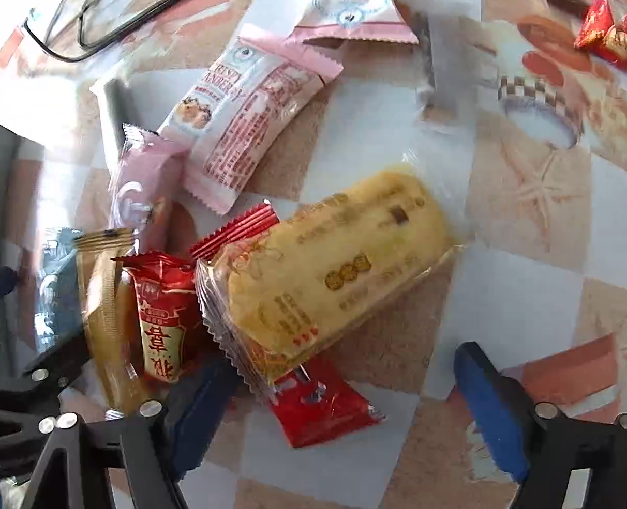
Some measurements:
Q1. Where along the depth axis is pixel x=583, y=77, counting from the camera in centimetres? Roughly is fine. Leave out the unit.
A1. 11

Q2. How far from the camera would you say pixel x=209, y=407 is in centimetres? Roughly is fine. Leave out the unit.
A2. 8

Q3. From the camera's point of view, is pixel x=243, y=501 more than 27 cm away?
A3. nope

